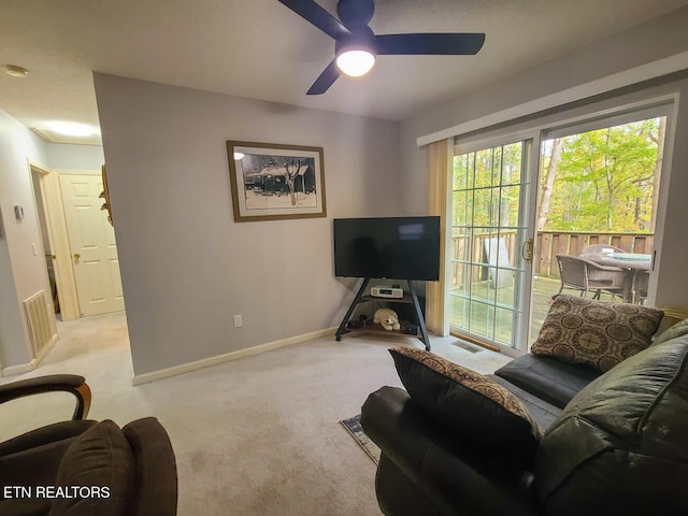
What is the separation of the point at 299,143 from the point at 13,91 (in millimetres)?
2355

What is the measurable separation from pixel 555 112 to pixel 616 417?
8.11ft

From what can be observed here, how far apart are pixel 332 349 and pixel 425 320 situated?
3.87 feet

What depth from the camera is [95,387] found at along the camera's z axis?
2527 millimetres

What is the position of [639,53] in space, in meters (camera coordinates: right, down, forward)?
(1.82, -1.26, 1.88)

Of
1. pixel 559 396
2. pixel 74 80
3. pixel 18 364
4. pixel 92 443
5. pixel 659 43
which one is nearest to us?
pixel 92 443

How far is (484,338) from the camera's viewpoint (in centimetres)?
317

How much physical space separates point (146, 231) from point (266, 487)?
2084 mm

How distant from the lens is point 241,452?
1.79 m

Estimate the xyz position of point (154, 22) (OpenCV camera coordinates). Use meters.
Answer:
(-1.07, -1.33, 1.72)

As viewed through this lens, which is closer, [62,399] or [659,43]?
[659,43]

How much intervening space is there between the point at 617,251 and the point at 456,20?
4.29 m

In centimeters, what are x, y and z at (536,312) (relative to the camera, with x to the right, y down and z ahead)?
(264, 74, 418)

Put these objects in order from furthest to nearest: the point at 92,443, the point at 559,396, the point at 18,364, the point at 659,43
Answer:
1. the point at 18,364
2. the point at 659,43
3. the point at 559,396
4. the point at 92,443

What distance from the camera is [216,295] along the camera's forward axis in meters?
2.85

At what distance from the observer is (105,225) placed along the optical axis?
14.6 ft

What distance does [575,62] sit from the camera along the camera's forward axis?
84.6 inches

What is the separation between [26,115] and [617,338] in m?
5.21

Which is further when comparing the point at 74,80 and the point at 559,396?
the point at 74,80

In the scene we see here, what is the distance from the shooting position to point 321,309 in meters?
3.45

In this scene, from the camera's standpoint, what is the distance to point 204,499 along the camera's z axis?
1493 millimetres

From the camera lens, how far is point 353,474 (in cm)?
161

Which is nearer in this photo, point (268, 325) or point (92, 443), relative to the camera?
point (92, 443)
